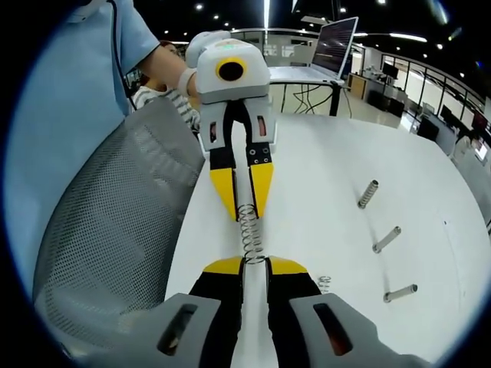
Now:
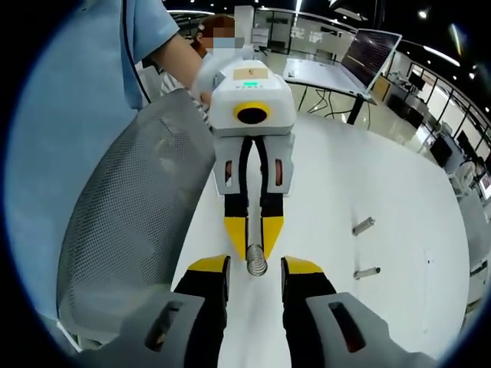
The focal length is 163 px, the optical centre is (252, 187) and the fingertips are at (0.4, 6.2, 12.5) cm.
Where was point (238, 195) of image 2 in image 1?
[223, 148]
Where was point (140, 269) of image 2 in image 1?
[129, 274]
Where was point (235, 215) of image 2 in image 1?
[220, 167]
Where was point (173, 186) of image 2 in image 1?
[162, 191]
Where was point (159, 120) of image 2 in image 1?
[146, 127]
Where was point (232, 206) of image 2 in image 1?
[218, 160]
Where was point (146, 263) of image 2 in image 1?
[136, 267]
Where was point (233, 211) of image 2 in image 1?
[219, 164]
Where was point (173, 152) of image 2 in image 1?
[161, 157]
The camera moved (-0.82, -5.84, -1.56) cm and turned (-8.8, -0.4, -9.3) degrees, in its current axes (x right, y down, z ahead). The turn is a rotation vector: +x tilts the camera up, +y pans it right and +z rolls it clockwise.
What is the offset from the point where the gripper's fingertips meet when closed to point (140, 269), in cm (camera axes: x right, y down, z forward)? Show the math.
Match in image 1: (129, 274)
Lens distortion: too large to triangulate
Depth by eye ~ 18.4 cm
Right of the camera ~ -17.4 cm
Down from the camera ~ 12.7 cm
Offset = (right, down, depth) - fingertips = (-17.4, 12.7, 18.4) - (0.4, 6.2, 12.5) = (-17.8, 6.5, 5.9) cm
Would closing now pinch that exact spot? no
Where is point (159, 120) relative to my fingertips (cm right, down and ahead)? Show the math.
Match in image 1: (146, 127)
Lens distortion: too large to triangulate
Depth by eye ~ 23.3 cm
Right of the camera ~ -16.2 cm
Down from the camera ~ -11.7 cm
Offset = (right, down, depth) - fingertips = (-16.2, -11.7, 23.3) - (0.4, 6.2, 12.5) = (-16.6, -17.9, 10.8) cm
Would closing now pinch that exact spot? no
